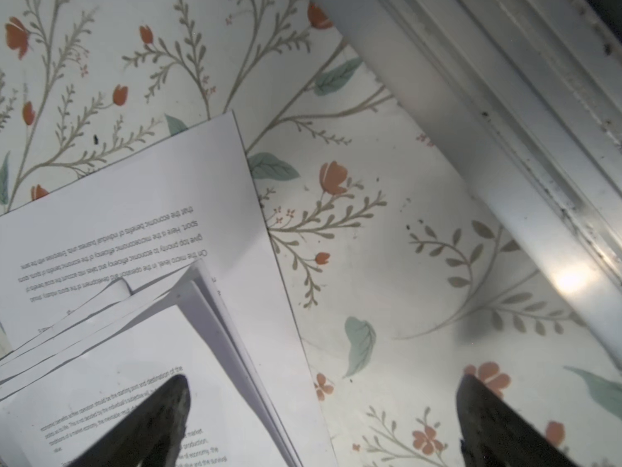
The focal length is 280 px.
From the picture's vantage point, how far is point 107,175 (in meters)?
0.142

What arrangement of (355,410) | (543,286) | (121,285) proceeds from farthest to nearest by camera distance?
1. (121,285)
2. (355,410)
3. (543,286)

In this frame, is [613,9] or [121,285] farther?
[121,285]

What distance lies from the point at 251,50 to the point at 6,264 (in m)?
0.200

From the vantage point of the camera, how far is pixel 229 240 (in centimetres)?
12.8

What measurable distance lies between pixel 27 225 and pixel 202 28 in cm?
15.0

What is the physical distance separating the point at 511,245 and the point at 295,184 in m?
0.082

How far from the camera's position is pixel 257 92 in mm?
111

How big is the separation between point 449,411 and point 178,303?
13.1 centimetres

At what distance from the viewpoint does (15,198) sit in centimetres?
16.7

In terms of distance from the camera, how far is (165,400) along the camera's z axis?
0.267ft

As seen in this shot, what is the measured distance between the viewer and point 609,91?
101mm

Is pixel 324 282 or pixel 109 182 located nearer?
pixel 324 282

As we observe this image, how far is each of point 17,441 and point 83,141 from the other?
0.232m

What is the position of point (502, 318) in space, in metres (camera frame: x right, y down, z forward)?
(0.070, 0.029, 0.099)

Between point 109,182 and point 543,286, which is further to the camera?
point 109,182

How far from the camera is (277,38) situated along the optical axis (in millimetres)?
104

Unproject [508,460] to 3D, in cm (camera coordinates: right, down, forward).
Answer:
(5.2, 5.6, 7.2)

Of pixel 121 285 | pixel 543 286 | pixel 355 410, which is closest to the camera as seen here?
pixel 543 286

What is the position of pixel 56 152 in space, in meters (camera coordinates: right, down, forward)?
(-0.131, -0.039, 0.150)

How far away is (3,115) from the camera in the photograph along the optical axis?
0.157m

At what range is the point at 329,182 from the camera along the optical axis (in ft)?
0.358

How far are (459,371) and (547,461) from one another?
0.047 metres
